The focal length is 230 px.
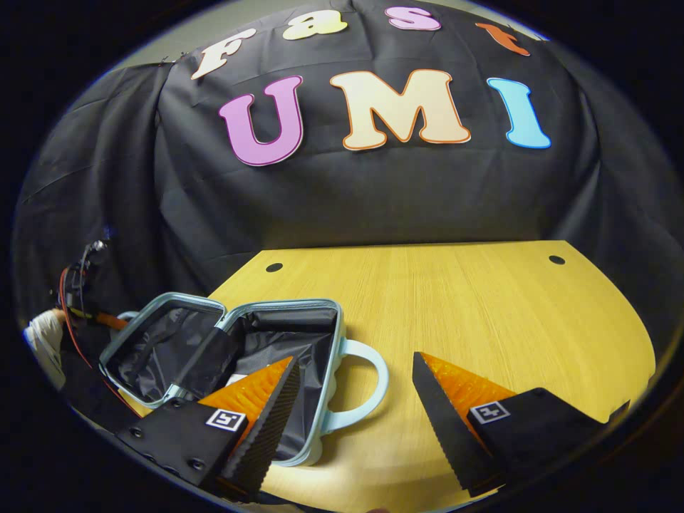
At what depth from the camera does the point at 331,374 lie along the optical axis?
0.894 ft

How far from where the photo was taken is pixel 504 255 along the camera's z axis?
1.847ft

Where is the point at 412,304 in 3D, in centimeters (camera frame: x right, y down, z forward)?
(14.8, 11.5, 45.6)

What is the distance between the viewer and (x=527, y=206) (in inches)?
21.60

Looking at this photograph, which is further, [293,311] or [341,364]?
[293,311]

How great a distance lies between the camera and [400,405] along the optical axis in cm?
25.1

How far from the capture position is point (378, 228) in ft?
2.24

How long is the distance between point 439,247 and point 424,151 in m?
0.34

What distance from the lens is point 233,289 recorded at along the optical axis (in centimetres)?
61.1

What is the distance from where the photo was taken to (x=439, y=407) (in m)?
0.08

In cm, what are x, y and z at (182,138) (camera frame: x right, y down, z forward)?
(-62.3, -52.2, 60.5)

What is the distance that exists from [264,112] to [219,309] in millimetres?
647

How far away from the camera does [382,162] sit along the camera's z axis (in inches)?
22.97

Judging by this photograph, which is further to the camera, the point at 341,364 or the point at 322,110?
the point at 322,110

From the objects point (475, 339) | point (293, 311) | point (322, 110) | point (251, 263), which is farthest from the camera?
point (251, 263)

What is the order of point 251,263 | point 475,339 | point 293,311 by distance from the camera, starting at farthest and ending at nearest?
point 251,263 > point 293,311 > point 475,339

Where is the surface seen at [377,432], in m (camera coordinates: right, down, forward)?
(0.044, 0.265, 0.215)

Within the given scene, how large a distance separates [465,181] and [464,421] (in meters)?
0.68

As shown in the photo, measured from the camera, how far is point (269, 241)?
0.77 meters

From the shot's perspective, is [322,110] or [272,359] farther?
[322,110]

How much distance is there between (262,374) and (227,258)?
826 mm

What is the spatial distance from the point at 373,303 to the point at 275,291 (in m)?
0.26

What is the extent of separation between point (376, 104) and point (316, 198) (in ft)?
1.21
